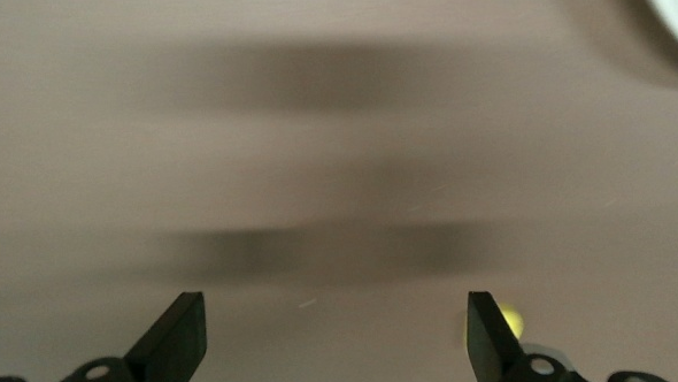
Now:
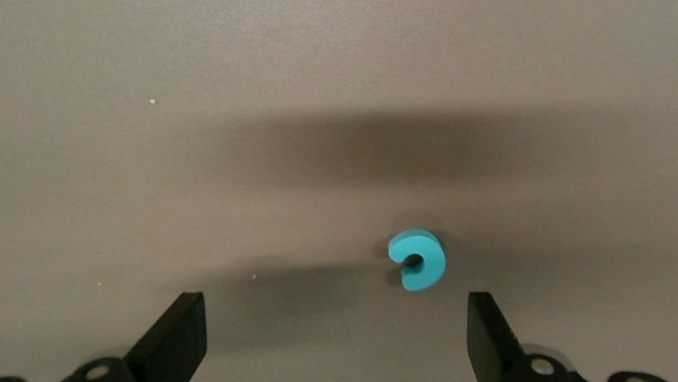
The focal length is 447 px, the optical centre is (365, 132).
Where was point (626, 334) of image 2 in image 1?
out of view
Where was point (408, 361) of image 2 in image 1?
out of view
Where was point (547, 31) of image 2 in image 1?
[614, 255]
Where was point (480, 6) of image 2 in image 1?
[569, 238]
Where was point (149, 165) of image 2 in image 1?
[296, 351]
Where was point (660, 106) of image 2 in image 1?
out of view
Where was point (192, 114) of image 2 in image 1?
[336, 315]
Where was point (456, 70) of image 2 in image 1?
[543, 282]
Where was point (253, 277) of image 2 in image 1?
out of view
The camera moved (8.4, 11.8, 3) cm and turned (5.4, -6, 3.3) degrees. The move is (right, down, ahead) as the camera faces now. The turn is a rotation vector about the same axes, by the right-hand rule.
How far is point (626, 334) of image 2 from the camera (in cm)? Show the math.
Same point in image 1: out of view, so can't triangulate
Depth ≈ 20.3 cm
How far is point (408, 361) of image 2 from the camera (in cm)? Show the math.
Same point in image 1: out of view, so can't triangulate
Depth ≈ 20.1 cm
